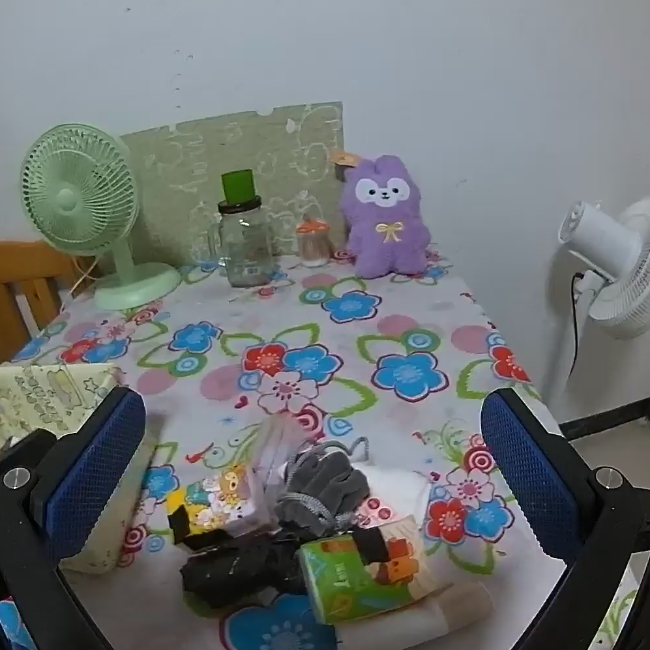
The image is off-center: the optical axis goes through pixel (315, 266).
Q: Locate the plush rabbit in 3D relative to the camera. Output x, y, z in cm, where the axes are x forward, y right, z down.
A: (65.0, 11.0, -13.4)
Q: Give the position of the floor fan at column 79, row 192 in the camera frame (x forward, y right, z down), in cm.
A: (51.6, -34.7, -12.4)
